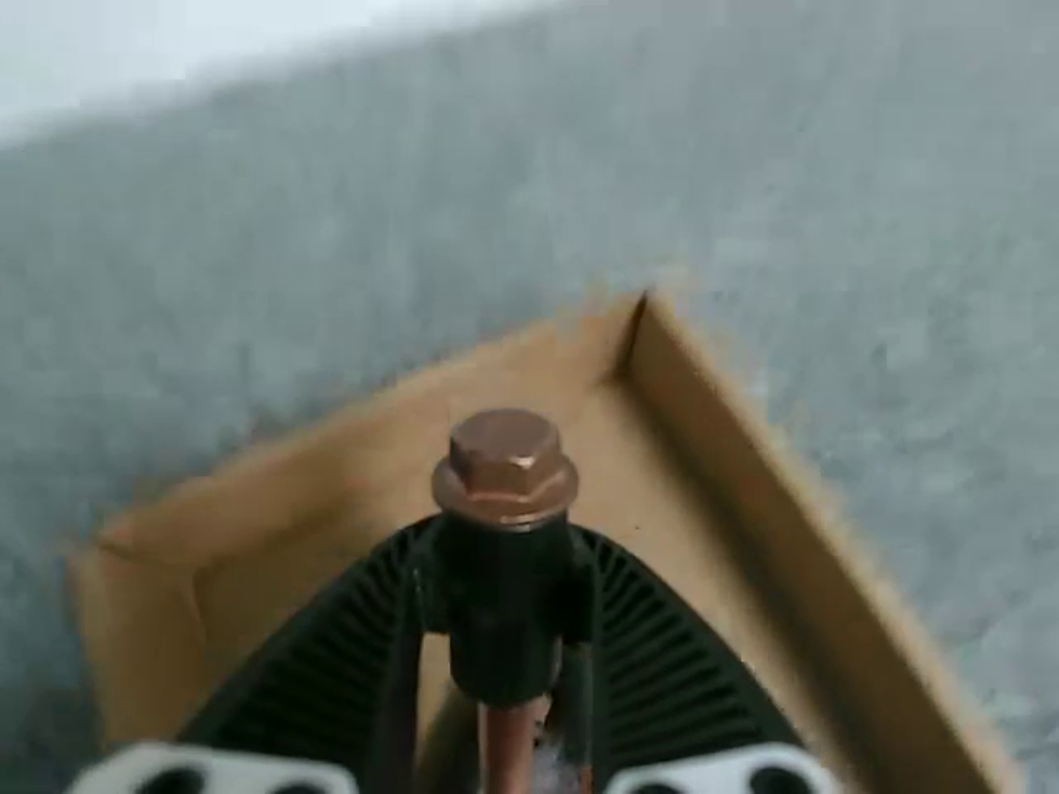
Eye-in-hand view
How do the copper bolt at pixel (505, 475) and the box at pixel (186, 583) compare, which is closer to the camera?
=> The copper bolt.
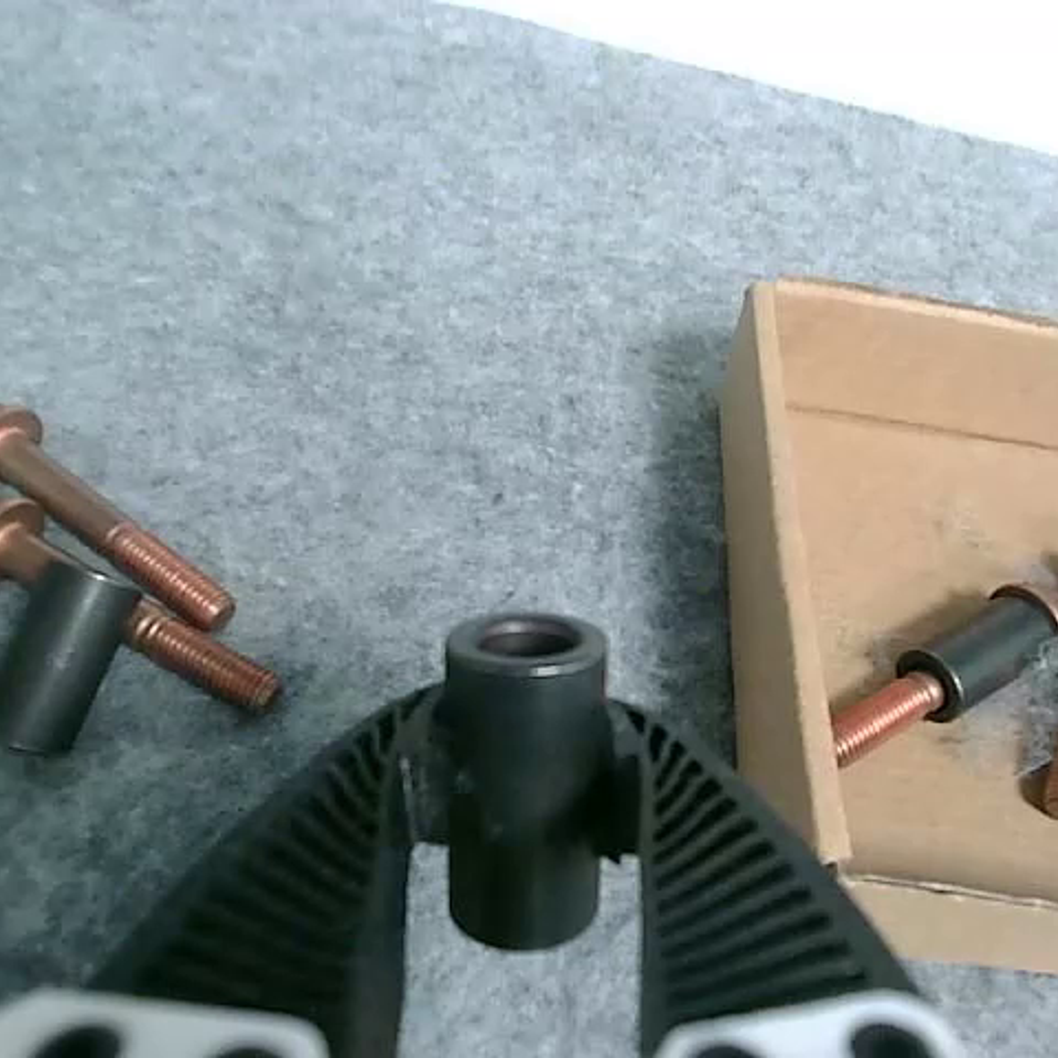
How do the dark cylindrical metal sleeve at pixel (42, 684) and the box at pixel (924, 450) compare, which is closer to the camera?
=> The dark cylindrical metal sleeve.
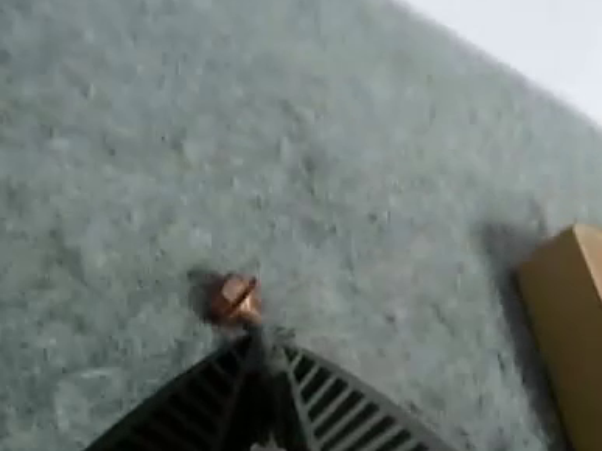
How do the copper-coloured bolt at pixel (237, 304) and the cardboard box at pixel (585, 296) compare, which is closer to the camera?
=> The copper-coloured bolt.
